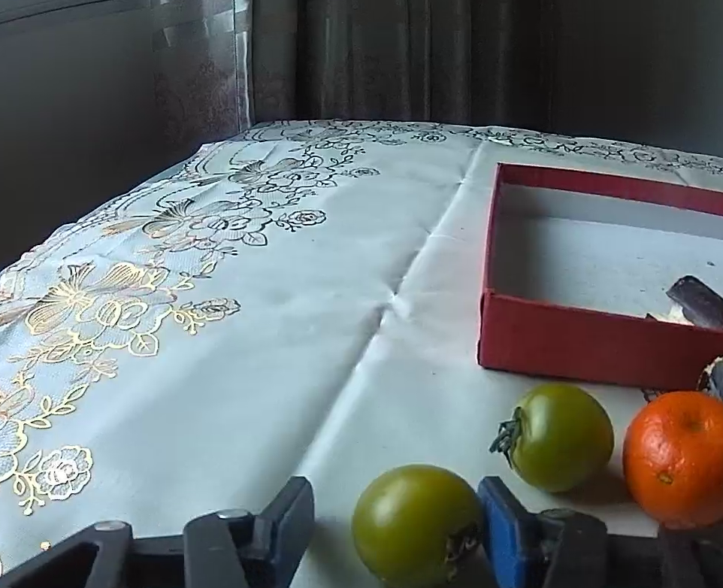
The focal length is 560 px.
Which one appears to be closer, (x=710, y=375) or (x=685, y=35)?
(x=710, y=375)

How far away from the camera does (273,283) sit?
301 millimetres

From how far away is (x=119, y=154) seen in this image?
758 millimetres

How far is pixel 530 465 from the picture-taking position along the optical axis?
159 mm

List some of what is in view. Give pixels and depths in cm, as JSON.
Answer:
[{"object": "red tray", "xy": [624, 351], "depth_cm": 20.0}]

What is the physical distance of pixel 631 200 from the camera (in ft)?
1.142

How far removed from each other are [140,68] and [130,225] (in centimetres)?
47.7

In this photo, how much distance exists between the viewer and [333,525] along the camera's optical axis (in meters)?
0.160

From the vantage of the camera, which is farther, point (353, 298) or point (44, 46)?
point (44, 46)

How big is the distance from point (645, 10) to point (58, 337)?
128.4 cm

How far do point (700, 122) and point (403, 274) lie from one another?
3.615ft

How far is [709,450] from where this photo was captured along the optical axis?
0.450 feet

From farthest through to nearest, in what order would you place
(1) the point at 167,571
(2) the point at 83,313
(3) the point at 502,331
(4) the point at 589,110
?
(4) the point at 589,110 → (2) the point at 83,313 → (3) the point at 502,331 → (1) the point at 167,571

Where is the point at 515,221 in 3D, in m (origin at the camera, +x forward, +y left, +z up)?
(0.358, -0.100, 0.049)

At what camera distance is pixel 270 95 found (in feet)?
2.357

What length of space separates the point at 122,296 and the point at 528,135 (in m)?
0.476

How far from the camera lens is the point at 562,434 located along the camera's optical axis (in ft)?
0.511

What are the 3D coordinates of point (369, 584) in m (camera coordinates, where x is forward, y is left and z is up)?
(0.140, -0.001, -0.079)
